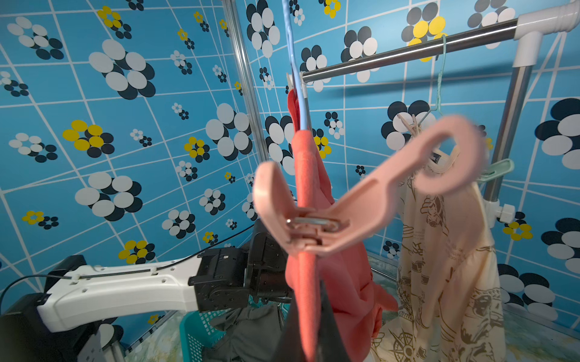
Operator: Give me the range from the camera to the point at x=124, y=232.
Robot: 653 millimeters, roughly.
Operator: Which has the larger depth value, the point at x=205, y=210 or the point at x=385, y=126?
Robot: The point at x=205, y=210 is further away.
Operator: How far is the point at x=97, y=289 from me, looking through this camera?
Robot: About 282 millimeters from the camera.
Operator: From the camera, how far is the point at x=150, y=156?
Robot: I'd say 678 millimeters.
Operator: What's the depth to the point at x=79, y=176?
Robot: Estimated at 559 millimeters.
